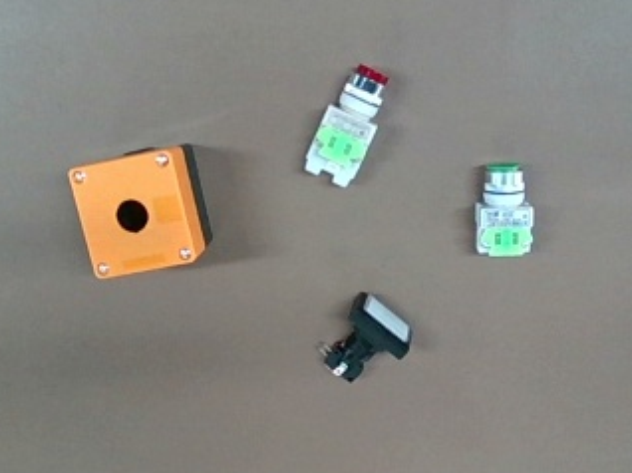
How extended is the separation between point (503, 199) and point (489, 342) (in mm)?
117

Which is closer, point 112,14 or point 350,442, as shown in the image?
point 112,14

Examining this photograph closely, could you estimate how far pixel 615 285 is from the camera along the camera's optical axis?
57.0 centimetres

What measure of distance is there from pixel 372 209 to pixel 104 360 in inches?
9.50

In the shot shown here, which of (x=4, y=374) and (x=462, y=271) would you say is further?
(x=4, y=374)

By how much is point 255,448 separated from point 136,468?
0.327ft

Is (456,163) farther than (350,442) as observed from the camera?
No

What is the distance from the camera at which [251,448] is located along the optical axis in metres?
0.615

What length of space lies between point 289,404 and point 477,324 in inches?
6.29

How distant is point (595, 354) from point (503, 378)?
72 mm

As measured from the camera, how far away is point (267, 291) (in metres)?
0.586

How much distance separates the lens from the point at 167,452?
62.0cm

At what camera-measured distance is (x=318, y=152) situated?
1.771 feet

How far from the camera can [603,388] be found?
1.928 feet

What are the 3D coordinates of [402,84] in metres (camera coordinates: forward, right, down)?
(0.548, 0.062, -0.108)

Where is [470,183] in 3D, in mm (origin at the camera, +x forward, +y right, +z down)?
(560, 112, -38)

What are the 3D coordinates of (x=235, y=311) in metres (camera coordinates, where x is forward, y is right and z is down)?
(0.591, -0.061, 0.057)

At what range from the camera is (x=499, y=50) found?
53.9cm

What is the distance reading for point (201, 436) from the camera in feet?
2.018

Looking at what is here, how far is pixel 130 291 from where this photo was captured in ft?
1.944

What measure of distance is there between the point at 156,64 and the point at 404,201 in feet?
0.671
